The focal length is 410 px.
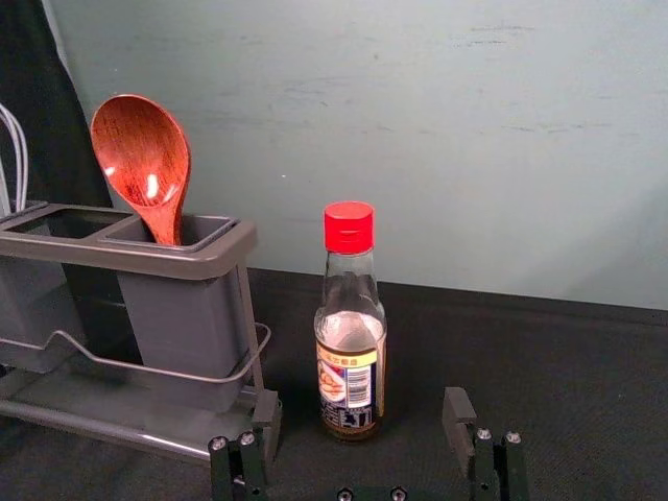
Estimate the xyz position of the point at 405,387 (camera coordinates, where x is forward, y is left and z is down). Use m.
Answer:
(0.340, -0.060, 0.113)

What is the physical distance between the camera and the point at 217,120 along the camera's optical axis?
0.792 meters

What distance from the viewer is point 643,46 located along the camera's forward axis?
58.3cm

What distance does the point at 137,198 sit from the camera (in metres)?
0.262

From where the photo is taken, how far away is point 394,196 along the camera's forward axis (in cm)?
76.8

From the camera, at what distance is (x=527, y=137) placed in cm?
66.9

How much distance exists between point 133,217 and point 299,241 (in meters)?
0.603

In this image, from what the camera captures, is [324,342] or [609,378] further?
[609,378]

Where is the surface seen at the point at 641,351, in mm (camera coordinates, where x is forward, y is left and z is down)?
(373, -282, 91)

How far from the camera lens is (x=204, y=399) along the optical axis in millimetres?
260

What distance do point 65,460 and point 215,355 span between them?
154 millimetres

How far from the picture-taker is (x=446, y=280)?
815 mm

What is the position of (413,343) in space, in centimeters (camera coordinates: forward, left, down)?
(38.9, -7.6, 8.7)

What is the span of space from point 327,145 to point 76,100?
1.739ft

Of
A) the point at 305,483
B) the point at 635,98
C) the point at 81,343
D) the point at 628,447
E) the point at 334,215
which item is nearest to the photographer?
the point at 334,215

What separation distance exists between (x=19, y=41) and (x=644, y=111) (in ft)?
3.493

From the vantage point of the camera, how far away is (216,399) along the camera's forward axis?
0.839 ft

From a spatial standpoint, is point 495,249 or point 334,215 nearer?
point 334,215

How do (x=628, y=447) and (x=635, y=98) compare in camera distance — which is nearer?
(x=628, y=447)

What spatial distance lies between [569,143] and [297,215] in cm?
49.7

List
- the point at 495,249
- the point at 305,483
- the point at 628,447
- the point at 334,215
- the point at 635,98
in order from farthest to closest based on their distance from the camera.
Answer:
the point at 495,249 → the point at 635,98 → the point at 628,447 → the point at 305,483 → the point at 334,215

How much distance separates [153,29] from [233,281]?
71.0cm

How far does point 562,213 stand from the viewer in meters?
0.706
